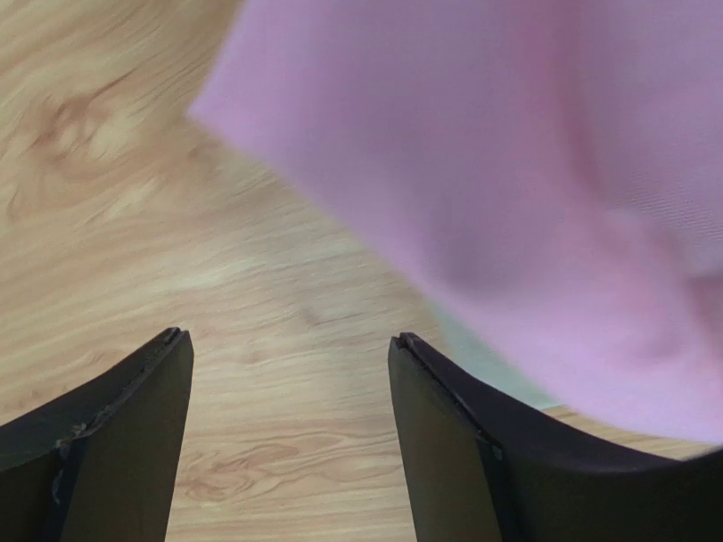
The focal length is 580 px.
- real distance the bare table seen at [288, 341] to the point at [210, 491]: 12cm
- measured depth of the bare table seen at [288, 341]: 25cm
- distance camera to the point at [69, 196]: 23cm
- distance from the point at [521, 529] to the point at [6, 168]: 25cm
- the point at [521, 529]-the point at [142, 194] closer to camera: the point at [521, 529]
- nearer the camera, the point at [210, 491] or the point at [6, 168]: the point at [6, 168]
- est. distance the point at [212, 154] to the point at [69, 196]: 7cm
